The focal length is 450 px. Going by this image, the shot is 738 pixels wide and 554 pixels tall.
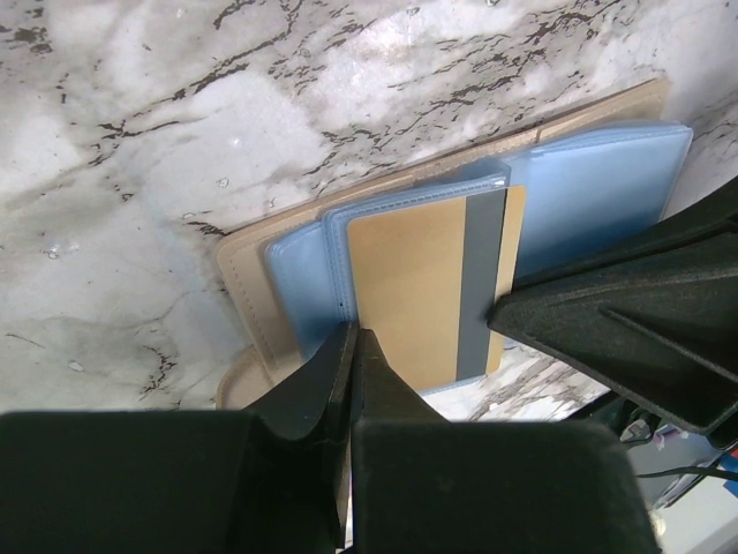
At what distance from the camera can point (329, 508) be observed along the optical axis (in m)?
0.068

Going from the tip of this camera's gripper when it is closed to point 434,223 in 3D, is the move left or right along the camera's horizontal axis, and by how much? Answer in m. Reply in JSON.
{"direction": "right", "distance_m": 0.024}

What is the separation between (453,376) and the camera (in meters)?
0.182

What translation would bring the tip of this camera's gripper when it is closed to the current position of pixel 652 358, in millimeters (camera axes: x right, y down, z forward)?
(103, 7, 5)

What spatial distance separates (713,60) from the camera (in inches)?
6.31

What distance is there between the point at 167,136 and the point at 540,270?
125 mm

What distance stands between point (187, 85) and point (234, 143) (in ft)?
0.051

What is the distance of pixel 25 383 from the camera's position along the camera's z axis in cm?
11.7

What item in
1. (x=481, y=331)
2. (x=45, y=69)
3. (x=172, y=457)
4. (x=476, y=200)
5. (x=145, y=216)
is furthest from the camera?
(x=481, y=331)

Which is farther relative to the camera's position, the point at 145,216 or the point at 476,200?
the point at 476,200

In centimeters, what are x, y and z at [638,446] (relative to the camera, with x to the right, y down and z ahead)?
(23.1, 14.1, 38.7)

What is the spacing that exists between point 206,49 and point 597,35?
0.363 feet

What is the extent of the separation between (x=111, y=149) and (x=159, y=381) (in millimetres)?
72

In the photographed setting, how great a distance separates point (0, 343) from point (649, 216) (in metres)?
0.199

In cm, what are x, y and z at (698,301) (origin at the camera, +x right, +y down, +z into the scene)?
(10.3, 0.6, 14.1)

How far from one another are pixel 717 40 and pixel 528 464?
0.627ft

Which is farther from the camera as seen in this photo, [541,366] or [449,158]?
[541,366]

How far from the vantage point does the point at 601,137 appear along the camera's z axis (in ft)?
0.453

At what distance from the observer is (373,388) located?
3.59 inches

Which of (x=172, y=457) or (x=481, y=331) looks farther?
(x=481, y=331)

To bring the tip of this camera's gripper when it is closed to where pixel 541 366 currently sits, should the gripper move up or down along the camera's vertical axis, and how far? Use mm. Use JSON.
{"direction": "down", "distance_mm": 27}

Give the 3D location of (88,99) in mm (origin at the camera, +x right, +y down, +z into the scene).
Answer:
(-55, -36, 87)

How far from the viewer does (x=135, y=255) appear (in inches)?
4.31

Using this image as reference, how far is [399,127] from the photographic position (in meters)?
0.121

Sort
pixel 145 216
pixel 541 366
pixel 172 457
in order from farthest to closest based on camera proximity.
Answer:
1. pixel 541 366
2. pixel 145 216
3. pixel 172 457

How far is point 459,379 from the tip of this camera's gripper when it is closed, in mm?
58

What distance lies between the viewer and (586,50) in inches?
5.23
